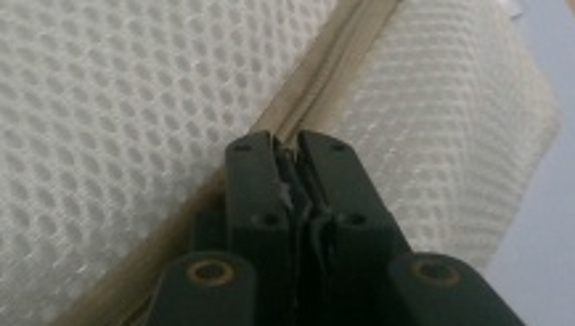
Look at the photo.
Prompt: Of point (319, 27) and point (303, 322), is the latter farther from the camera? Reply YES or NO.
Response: NO

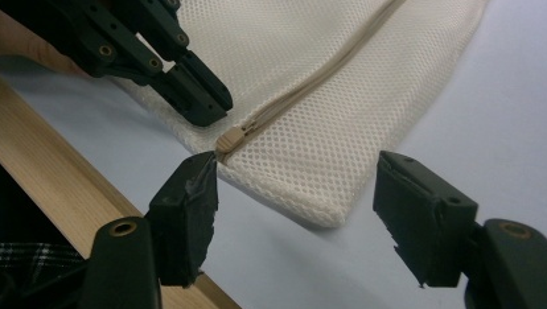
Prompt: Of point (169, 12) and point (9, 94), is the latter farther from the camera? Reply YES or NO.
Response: YES

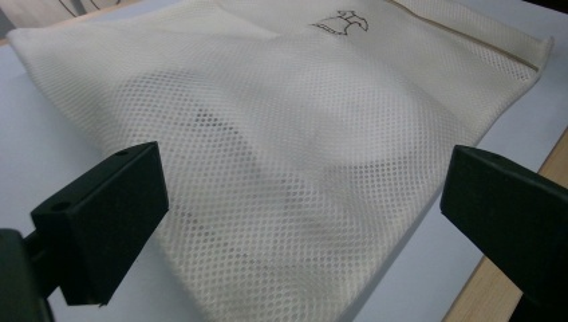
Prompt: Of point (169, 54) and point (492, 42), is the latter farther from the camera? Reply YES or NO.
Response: YES

